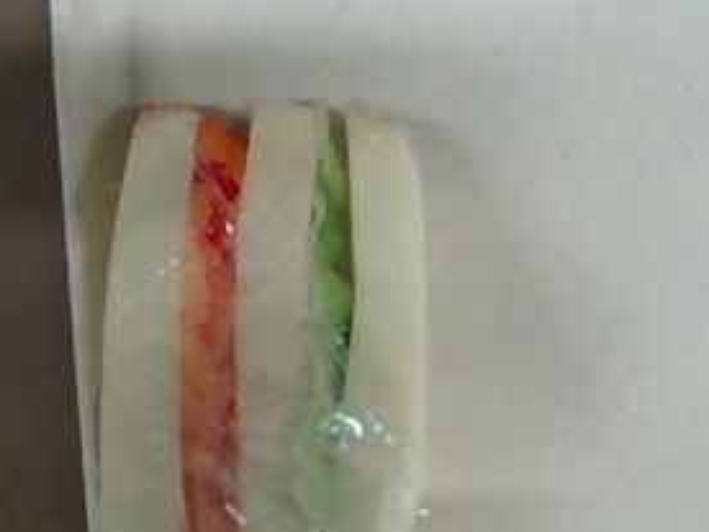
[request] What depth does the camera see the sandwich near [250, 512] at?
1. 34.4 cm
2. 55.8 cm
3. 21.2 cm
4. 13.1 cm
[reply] 4
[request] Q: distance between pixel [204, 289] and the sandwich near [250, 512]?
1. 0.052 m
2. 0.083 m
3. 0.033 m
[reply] 3
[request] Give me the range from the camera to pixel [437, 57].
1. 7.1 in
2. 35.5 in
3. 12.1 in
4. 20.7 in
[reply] 1
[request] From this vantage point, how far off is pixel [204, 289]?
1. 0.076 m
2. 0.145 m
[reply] 2
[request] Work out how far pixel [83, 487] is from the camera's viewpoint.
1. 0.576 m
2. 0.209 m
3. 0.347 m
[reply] 2
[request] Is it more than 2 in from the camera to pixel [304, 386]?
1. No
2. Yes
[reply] 2
